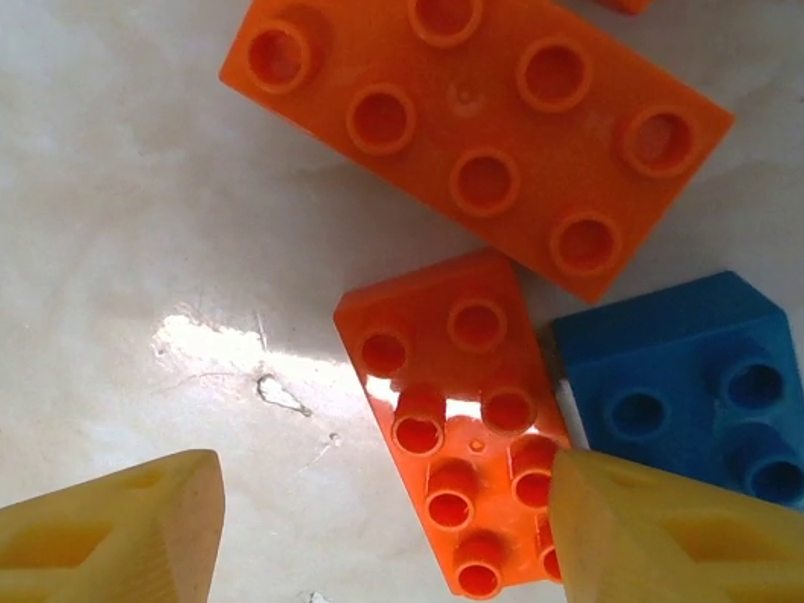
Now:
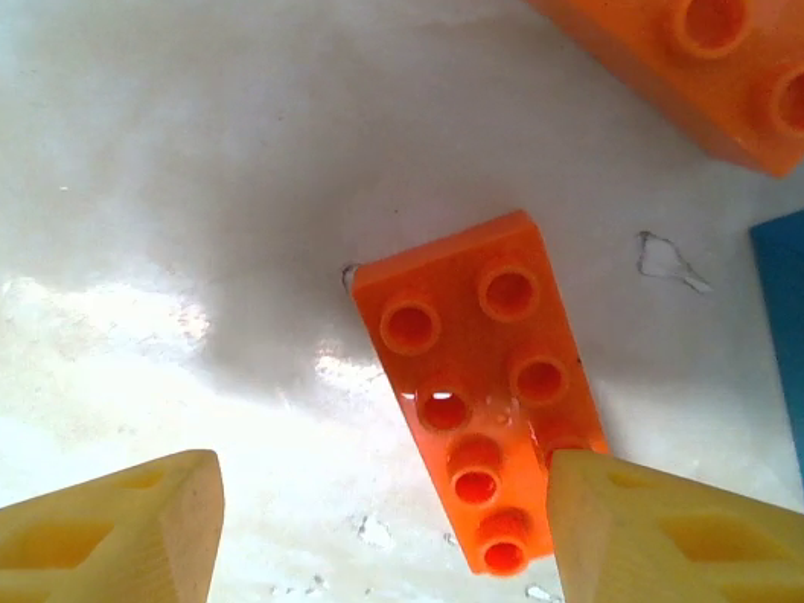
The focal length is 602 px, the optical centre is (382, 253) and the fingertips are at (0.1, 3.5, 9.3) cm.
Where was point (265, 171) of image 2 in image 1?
[181, 301]
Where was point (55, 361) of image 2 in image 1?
[39, 462]
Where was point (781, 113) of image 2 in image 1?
[563, 257]
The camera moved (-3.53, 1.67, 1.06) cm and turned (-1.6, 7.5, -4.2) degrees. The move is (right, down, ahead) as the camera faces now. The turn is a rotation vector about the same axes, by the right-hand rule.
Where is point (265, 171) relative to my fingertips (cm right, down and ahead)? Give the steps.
In image 1: (181, 301)
Lens distortion: small
Without the rotation = (181, 301) rotated by (1.6, -7.5, 4.2) degrees = (87, 268)
Parallax in x = 87 − 265 = -178 px
Pixels from centre = 87 − 382 = -295 px
Depth = (focal length × move right − pixels from centre × move ahead) / parallax = (602 × (-3.53) − (-295) × 1.06) / (-178) = (-2125.06 − (-312.7)) / (-178) = -1812.36 / (-178) = 10.2 cm
Right of the camera = (x − centre x) × depth / focal length = (265 − 382) × 10.2 / 602 = -2.0 cm
Down from the camera = (y − centre y) × depth / focal length = (171 − 253) × 10.2 / 602 = -1.4 cm
From the fingertips = (right, down, depth) − fingertips = (-2.0, -1.4, 10.2) − (0.1, 3.5, 9.3) = (-2.1, -4.9, 0.9) cm
Between the fingers? no
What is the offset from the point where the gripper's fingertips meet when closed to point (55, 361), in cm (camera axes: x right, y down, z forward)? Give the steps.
In image 1: (39, 462)
Lens distortion: small
Without the rotation = (39, 462) rotated by (1.6, -7.5, 4.2) degrees = (-86, 431)
Parallax in x = -86 − 55 = -141 px
Pixels from centre = -86 − 382 = -468 px
Depth = (focal length × move right − pixels from centre × move ahead) / parallax = (602 × (-3.53) − (-468) × 1.06) / (-141) = (-2125.06 − (-496.08)) / (-141) = -1628.98 / (-141) = 11.6 cm
Right of the camera = (x − centre x) × depth / focal length = (55 − 382) × 11.6 / 602 = -6.3 cm
Down from the camera = (y − centre y) × depth / focal length = (361 − 253) × 11.6 / 602 = 2.1 cm
From the fingertips = (right, down, depth) − fingertips = (-6.3, 2.1, 11.6) − (0.1, 3.5, 9.3) = (-6.4, -1.4, 2.3) cm
Between the fingers? no
